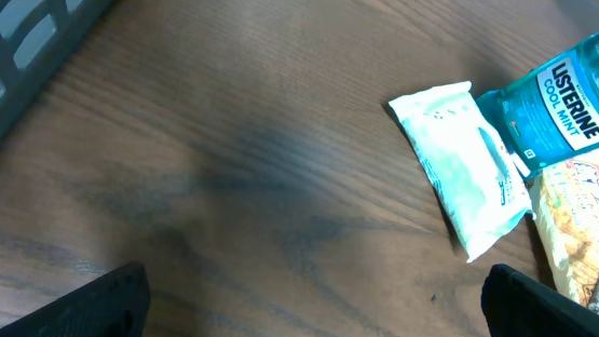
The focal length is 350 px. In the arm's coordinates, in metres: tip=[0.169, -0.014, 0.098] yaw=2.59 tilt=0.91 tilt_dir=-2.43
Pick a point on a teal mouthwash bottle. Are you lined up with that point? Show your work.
Teal mouthwash bottle: at (577, 106)
Going straight down, the gripper lands at: (237, 294)
Gap right in the picture ≈ 0.191 m
Gap up in the picture ≈ 0.114 m
Picture right, in the arm's axes = (cos(yaw), sin(yaw)) = (cos(2.59), sin(2.59)) = (-0.852, 0.524)
Picture up, in the arm's axes = (-sin(yaw), cos(yaw)) = (-0.524, -0.852)
Move = gap right * picture right + gap up * picture up = 0.191 * (-0.852, 0.524) + 0.114 * (-0.524, -0.852) = (-0.222, 0.003) m
New position = tip + move = (0.169, -0.014) + (-0.222, 0.003) = (-0.053, -0.011) m
Length of the move = sqrt((-0.222)^2 + 0.003^2) = 0.222 m
Lined up (within 0.02 m)? 0.222 >= 0.02, so no
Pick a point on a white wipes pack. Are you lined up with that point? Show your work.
White wipes pack: at (458, 146)
Going straight down, the gripper lands at: (237, 294)
Gap right in the picture ≈ 0.136 m
Gap up in the picture ≈ 0.098 m
Picture right, in the arm's axes = (cos(yaw), sin(yaw)) = (cos(2.59), sin(2.59)) = (-0.852, 0.524)
Picture up, in the arm's axes = (-sin(yaw), cos(yaw)) = (-0.524, -0.852)
Move = gap right * picture right + gap up * picture up = 0.136 * (-0.852, 0.524) + 0.098 * (-0.524, -0.852) = (-0.167, -0.012) m
New position = tip + move = (0.169, -0.014) + (-0.167, -0.012) = (0.002, -0.026) m
Length of the move = sqrt((-0.167)^2 + (-0.012)^2) = 0.167 m
Lined up (within 0.02 m)? 0.167 >= 0.02, so no
